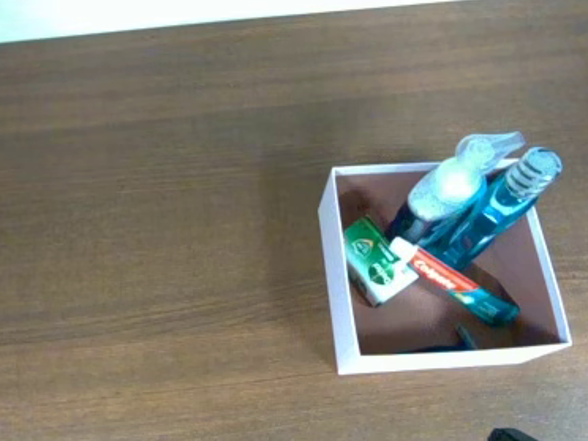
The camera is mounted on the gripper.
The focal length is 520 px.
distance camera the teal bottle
roughly 432 mm

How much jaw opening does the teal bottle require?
roughly 37 mm

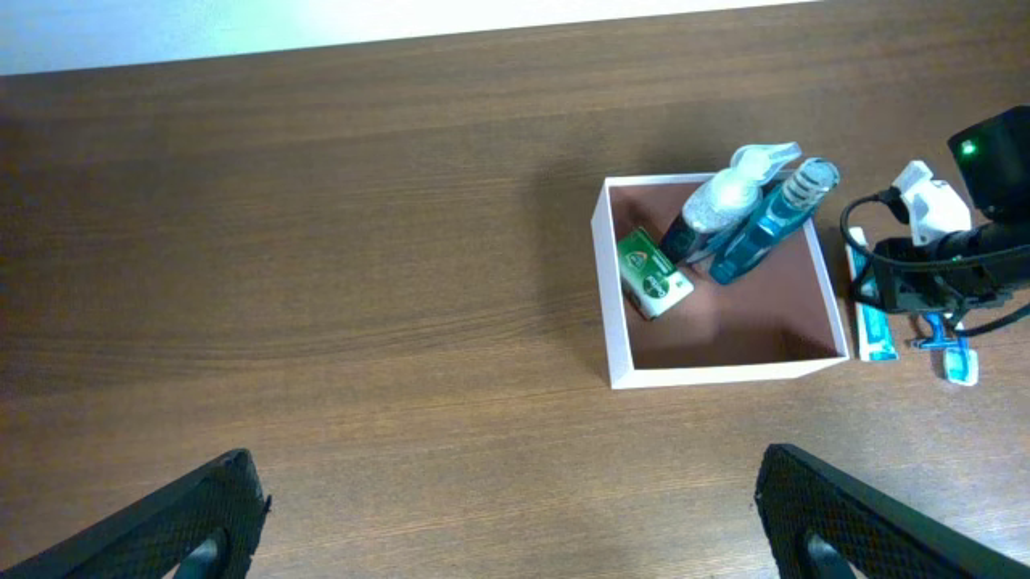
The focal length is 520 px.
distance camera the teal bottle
roughly 437 mm

